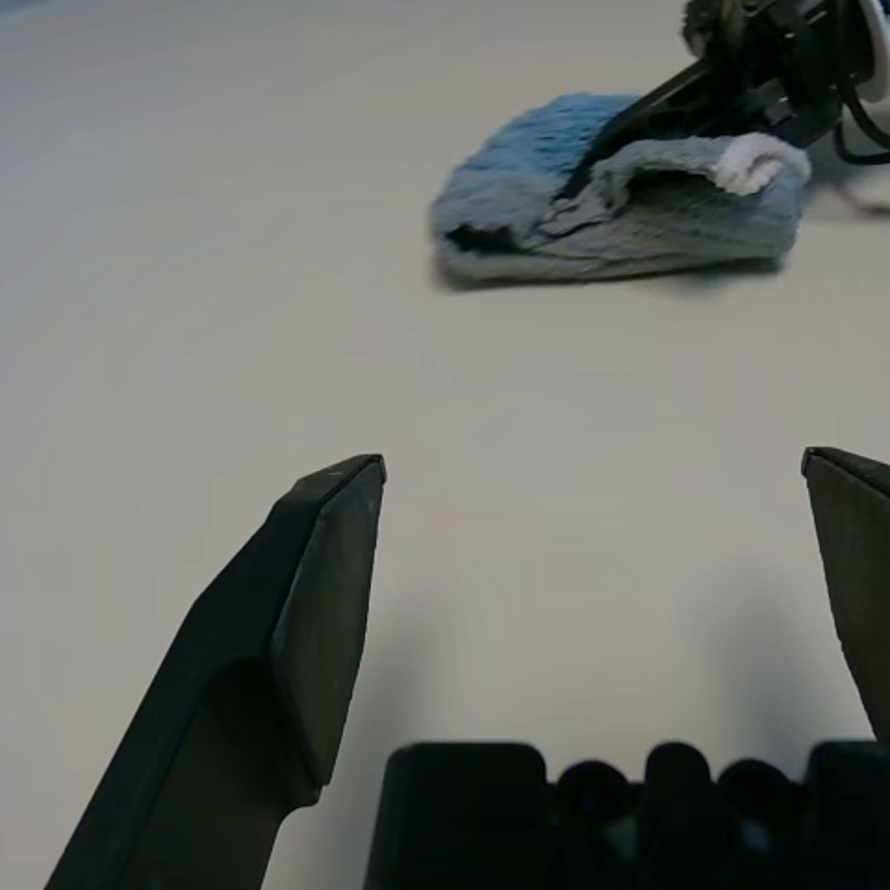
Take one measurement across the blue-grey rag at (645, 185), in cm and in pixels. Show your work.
Actual span ~ 13.9 cm
Edges: (443, 189), (805, 183)
Span in the image = sqrt((805 - 443)**2 + (189 - 183)**2) = 362 px
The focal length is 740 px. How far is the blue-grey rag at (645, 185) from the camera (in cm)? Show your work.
Distance from the camera = focal length * actual span / span in the image = 740 * 13.9 / 362 = 28.4 cm
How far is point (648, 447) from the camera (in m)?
0.23
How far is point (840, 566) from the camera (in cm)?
12.1
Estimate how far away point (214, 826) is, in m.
0.07
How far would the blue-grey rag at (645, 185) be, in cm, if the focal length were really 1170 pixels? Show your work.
Distance from the camera = focal length * actual span / span in the image = 1170 * 13.9 / 362 = 44.9 cm
